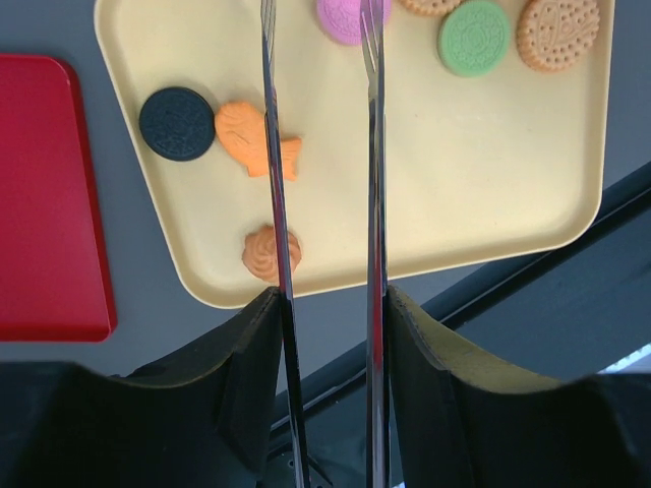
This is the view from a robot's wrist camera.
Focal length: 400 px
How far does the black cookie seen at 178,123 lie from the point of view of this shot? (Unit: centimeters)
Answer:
Approx. 25.1cm.
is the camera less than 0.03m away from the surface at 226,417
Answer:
No.
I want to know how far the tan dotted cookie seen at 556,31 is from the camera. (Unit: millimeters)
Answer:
Approx. 243mm.
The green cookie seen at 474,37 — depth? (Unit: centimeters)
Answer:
Approx. 24.6cm.
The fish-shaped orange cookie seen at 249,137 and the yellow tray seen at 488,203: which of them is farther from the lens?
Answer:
The yellow tray.
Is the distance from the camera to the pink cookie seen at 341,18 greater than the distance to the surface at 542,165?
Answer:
No.
